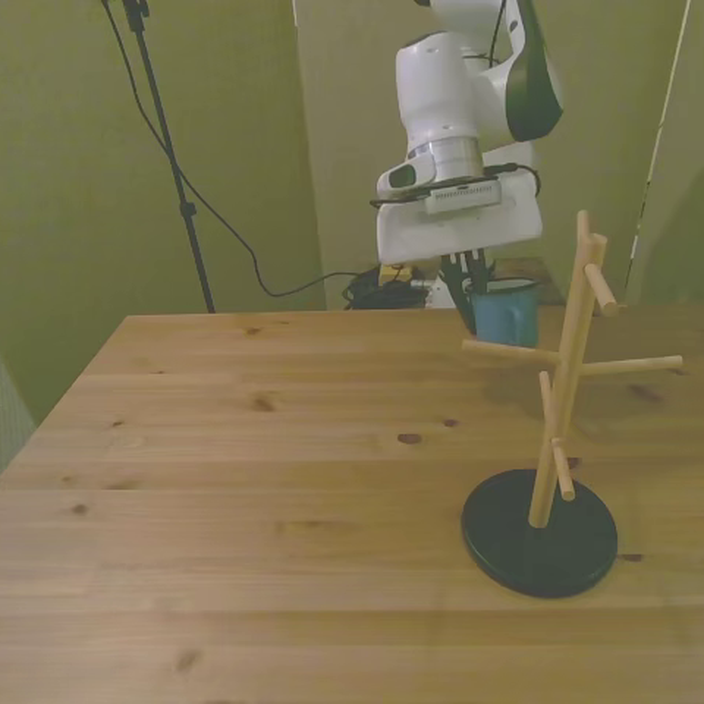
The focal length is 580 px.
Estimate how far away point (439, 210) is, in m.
0.681
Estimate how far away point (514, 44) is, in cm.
72.3
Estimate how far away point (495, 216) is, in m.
0.681
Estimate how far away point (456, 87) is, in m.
0.645
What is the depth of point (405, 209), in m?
0.675
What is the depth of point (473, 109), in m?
0.668
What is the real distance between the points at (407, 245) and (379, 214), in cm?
4.8
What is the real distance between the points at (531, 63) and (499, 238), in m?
0.206
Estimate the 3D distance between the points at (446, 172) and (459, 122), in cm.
5.9
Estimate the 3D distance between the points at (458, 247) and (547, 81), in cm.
22.0
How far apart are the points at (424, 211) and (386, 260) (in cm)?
7.3
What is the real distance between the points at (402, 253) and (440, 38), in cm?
23.9
